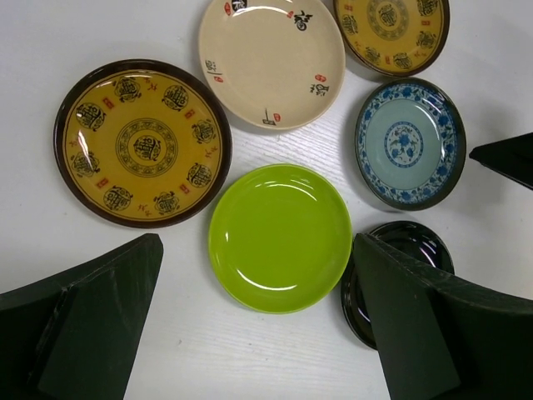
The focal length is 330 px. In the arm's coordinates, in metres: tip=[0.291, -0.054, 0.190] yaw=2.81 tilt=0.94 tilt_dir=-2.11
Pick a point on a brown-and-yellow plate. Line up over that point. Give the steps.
Brown-and-yellow plate: pixel (143, 133)
Where the gripper would land: (214, 225)
Offset right in the picture ≈ -0.064 m
Offset up in the picture ≈ 0.086 m
Picture right, in the arm's axes = (cos(yaw), sin(yaw)) = (cos(2.81), sin(2.81)) = (-0.946, 0.326)
Picture up, in the arm's axes = (-sin(yaw), cos(yaw)) = (-0.326, -0.946)
Move = offset right × picture right + offset up × picture up = -0.064 × (-0.946, 0.326) + 0.086 × (-0.326, -0.946) = (0.033, -0.102) m
Goal = tip + move = (0.291, -0.054) + (0.033, -0.102) = (0.324, -0.156) m
Distance to move = √(0.033² + (-0.102)²) = 0.107 m
Lined up before moving (within 0.02 m)? 0.107 ≥ 0.02, so no
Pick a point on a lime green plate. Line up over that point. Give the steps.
Lime green plate: pixel (280, 232)
Where the gripper would land: (214, 225)
Offset right in the picture ≈ 0.069 m
Offset up in the picture ≈ -0.010 m
Picture right, in the arm's axes = (cos(yaw), sin(yaw)) = (cos(2.81), sin(2.81)) = (-0.946, 0.326)
Picture up, in the arm's axes = (-sin(yaw), cos(yaw)) = (-0.326, -0.946)
Move = offset right × picture right + offset up × picture up = 0.069 × (-0.946, 0.326) + (-0.010) × (-0.326, -0.946) = (-0.062, 0.032) m
Goal = tip + move = (0.291, -0.054) + (-0.062, 0.032) = (0.229, -0.022) m
Distance to move = √((-0.062)² + 0.032²) = 0.070 m
Lined up before moving (within 0.02 m)? 0.070 ≥ 0.02, so no
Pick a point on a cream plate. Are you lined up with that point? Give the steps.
Cream plate: pixel (272, 57)
Where the gripper would land: (214, 225)
Offset right in the picture ≈ 0.059 m
Offset up in the picture ≈ 0.169 m
Picture right, in the arm's axes = (cos(yaw), sin(yaw)) = (cos(2.81), sin(2.81)) = (-0.946, 0.326)
Picture up, in the arm's axes = (-sin(yaw), cos(yaw)) = (-0.326, -0.946)
Move = offset right × picture right + offset up × picture up = 0.059 × (-0.946, 0.326) + 0.169 × (-0.326, -0.946) = (-0.111, -0.141) m
Goal = tip + move = (0.291, -0.054) + (-0.111, -0.141) = (0.180, -0.195) m
Distance to move = √((-0.111)² + (-0.141)²) = 0.179 m
Lined up (within 0.02 m)? 0.179 ≥ 0.02, so no
